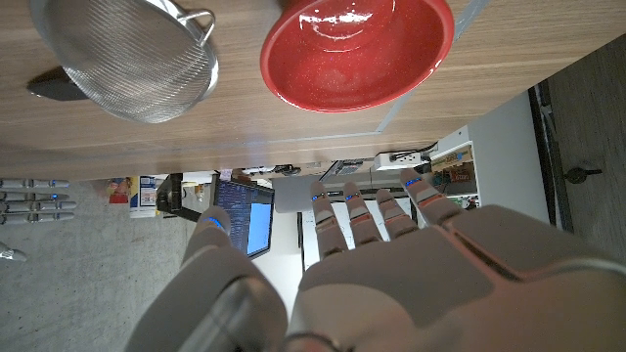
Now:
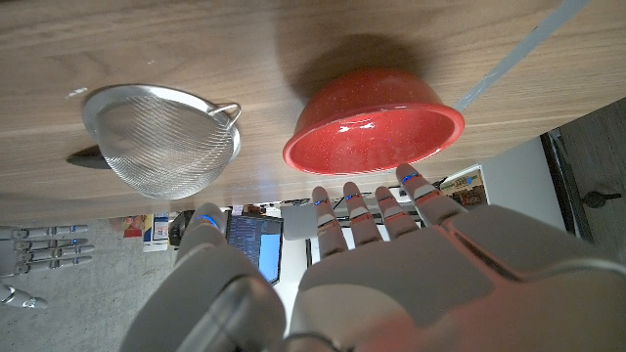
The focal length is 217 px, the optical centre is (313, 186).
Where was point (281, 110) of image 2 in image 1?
[261, 25]
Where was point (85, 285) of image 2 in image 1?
[71, 248]
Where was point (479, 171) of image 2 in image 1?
[470, 147]
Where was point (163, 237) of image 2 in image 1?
[151, 203]
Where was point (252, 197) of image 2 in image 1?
[240, 157]
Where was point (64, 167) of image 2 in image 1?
[25, 100]
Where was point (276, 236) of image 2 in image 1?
[266, 206]
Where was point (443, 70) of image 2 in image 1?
out of view
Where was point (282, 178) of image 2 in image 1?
[269, 132]
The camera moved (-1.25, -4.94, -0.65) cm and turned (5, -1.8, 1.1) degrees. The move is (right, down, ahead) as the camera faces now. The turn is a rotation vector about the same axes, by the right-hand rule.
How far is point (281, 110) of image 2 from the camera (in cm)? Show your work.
Same point in image 1: (261, 25)
Lens distortion: small, but non-square pixels can throw off triangulation
Depth: about 23.2 cm
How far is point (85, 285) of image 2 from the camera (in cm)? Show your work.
Same point in image 1: (71, 248)
Lens distortion: small, but non-square pixels can throw off triangulation
Depth: about 98.0 cm
